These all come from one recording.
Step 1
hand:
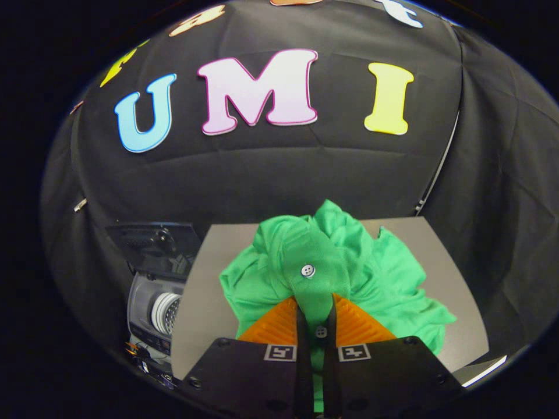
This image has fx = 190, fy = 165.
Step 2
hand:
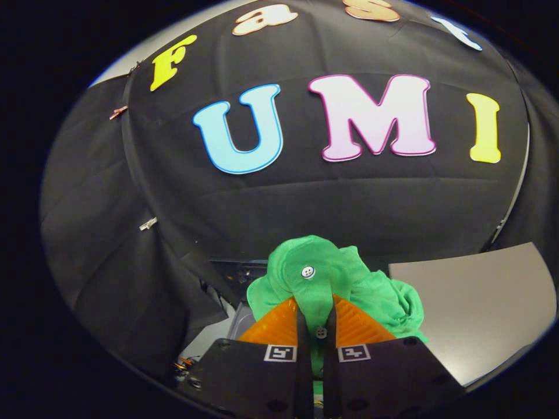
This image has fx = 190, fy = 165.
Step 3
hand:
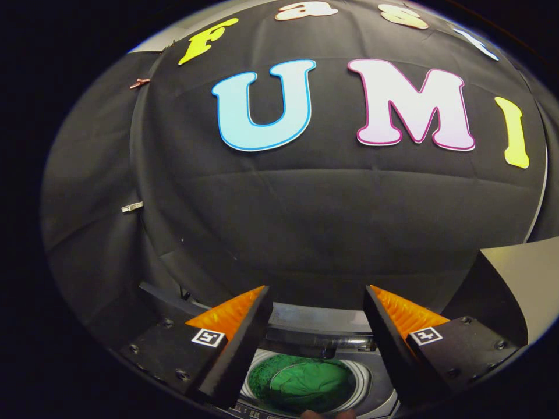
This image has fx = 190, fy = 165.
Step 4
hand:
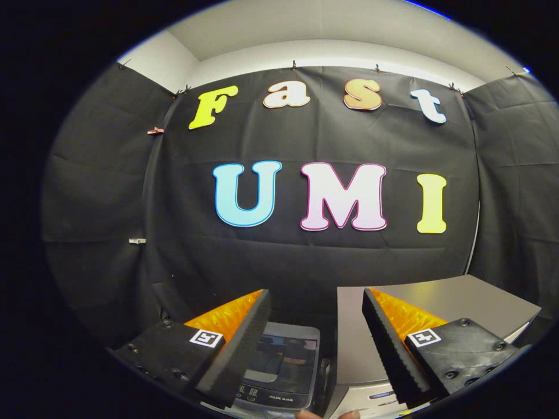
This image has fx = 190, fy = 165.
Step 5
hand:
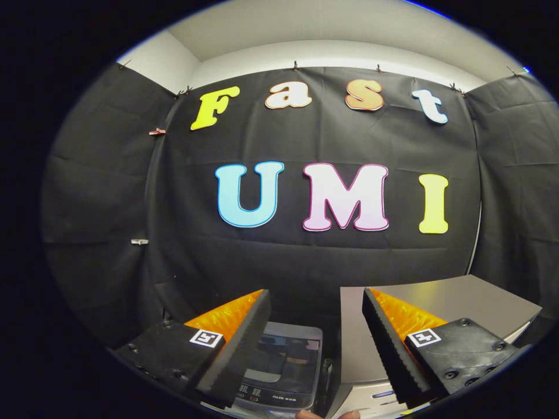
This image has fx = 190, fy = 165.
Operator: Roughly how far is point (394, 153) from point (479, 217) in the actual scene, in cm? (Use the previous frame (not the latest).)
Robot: Approximately 58.9 cm
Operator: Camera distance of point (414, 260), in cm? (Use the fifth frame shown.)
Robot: Approximately 62.9 cm
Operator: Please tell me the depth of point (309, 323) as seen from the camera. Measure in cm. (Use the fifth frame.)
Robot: Approximately 71.6 cm
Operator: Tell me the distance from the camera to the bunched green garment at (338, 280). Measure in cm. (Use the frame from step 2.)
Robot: Approximately 13.3 cm
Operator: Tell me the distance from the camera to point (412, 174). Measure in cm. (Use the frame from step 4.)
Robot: Approximately 66.3 cm
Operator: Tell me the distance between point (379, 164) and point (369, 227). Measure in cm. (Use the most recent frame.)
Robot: Approximately 30.9 cm
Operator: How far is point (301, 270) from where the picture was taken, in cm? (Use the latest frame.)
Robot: Approximately 74.3 cm
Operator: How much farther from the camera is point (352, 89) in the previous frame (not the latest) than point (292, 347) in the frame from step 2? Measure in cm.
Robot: 71.2 cm
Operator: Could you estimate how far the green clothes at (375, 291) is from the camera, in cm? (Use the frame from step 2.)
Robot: Approximately 12.4 cm
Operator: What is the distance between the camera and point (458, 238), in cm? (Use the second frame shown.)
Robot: Approximately 52.3 cm
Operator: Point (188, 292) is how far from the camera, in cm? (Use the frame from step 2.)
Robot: Approximately 105.2 cm
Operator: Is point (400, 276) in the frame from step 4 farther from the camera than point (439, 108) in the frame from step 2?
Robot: Yes
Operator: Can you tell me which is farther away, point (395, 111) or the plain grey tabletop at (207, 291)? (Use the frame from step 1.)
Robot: Point (395, 111)
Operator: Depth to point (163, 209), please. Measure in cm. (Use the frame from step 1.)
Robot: Approximately 70.6 cm
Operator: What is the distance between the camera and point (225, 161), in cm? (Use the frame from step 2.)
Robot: Approximately 63.3 cm
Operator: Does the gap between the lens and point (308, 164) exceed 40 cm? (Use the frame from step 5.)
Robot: Yes
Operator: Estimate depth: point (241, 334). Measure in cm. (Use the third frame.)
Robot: Approximately 8.2 cm
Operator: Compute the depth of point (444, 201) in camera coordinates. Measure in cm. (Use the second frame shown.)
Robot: Approximately 47.7 cm
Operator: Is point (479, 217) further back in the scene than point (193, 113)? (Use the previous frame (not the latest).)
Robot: No
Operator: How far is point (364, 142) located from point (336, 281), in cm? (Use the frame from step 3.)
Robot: Approximately 50.7 cm
